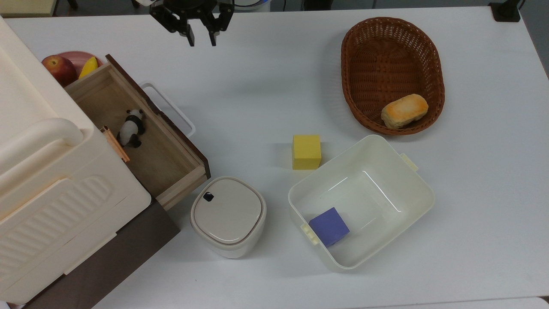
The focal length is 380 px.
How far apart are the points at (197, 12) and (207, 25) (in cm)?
3.7
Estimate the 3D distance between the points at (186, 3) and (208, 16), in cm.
8.3
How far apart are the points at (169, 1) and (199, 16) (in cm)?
5.8
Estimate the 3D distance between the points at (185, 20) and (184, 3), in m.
0.07
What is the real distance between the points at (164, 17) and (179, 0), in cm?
8.4
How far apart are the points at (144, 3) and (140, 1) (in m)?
0.007
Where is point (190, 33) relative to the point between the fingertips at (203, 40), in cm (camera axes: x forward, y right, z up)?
-2.3, -1.8, 0.7
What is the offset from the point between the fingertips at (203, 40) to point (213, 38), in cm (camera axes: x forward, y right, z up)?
-2.3, 2.3, -0.3
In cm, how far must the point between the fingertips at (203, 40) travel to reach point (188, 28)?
3.9
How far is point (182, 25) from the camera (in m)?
0.63
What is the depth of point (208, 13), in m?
0.61
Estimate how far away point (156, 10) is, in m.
0.61
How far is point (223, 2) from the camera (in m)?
0.60
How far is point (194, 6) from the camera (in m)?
0.56
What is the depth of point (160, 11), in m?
0.61
